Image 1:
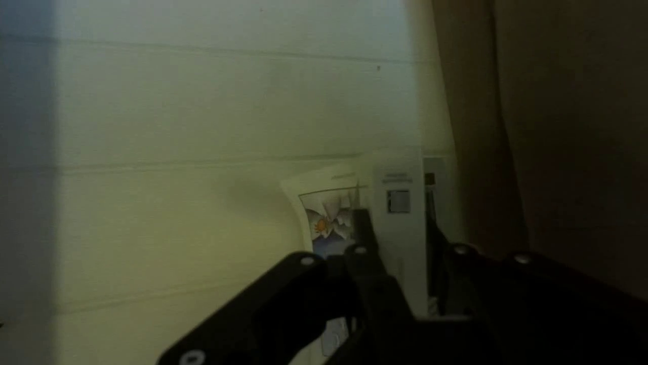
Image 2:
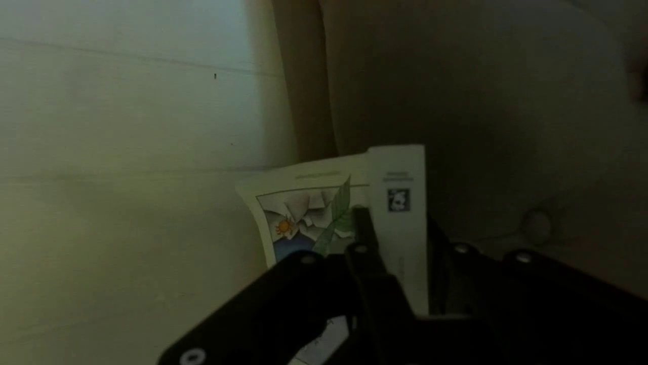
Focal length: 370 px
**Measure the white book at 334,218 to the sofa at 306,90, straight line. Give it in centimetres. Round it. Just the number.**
13

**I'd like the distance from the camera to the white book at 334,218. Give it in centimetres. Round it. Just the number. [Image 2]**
18

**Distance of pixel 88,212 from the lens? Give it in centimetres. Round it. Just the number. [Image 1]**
23

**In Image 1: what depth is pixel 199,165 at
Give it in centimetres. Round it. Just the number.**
25

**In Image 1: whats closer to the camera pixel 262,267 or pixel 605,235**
pixel 605,235

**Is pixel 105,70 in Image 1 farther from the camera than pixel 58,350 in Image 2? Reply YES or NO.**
YES

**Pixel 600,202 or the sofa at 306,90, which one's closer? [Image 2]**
pixel 600,202

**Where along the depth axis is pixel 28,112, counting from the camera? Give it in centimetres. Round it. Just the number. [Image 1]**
22

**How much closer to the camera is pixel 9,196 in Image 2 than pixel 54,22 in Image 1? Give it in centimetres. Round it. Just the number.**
4

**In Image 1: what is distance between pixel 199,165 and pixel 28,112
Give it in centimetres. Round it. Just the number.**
10

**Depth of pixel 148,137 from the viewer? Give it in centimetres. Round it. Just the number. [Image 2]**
24

